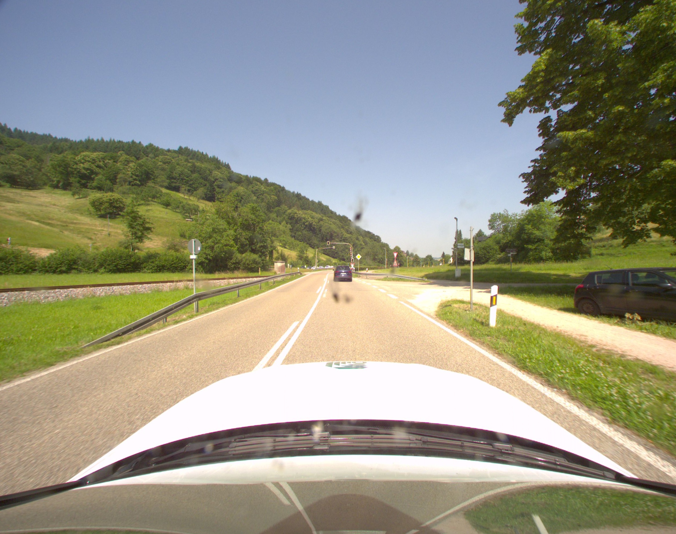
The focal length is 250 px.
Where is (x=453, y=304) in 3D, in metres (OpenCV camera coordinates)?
(4.28, 1.47, 9.79)

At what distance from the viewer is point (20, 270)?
3510 cm

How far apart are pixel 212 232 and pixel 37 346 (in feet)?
177

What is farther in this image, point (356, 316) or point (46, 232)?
point (46, 232)

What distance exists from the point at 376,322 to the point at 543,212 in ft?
236

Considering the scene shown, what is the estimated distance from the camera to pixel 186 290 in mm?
22038

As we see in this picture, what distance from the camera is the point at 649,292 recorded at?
258 inches

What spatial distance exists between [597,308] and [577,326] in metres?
2.49

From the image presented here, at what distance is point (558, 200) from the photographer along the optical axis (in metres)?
15.1

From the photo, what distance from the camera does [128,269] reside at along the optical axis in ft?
141

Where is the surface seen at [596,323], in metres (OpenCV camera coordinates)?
(6.74, 1.53, 6.72)

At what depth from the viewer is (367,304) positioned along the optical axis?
1011cm

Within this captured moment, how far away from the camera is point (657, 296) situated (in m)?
6.39

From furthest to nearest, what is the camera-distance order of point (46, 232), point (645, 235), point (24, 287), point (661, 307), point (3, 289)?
point (46, 232) → point (24, 287) → point (3, 289) → point (645, 235) → point (661, 307)

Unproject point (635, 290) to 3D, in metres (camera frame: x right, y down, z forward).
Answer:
(7.95, 0.67, 6.87)

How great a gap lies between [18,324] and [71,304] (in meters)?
5.80

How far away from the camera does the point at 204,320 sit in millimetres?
7649

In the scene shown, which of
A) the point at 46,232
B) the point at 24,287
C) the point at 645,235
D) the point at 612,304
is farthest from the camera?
the point at 46,232

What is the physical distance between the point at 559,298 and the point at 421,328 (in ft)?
29.8

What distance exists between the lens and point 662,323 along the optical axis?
251 inches

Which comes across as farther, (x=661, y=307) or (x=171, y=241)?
(x=171, y=241)

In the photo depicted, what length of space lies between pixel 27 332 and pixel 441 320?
12439mm

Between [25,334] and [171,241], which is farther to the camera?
[171,241]
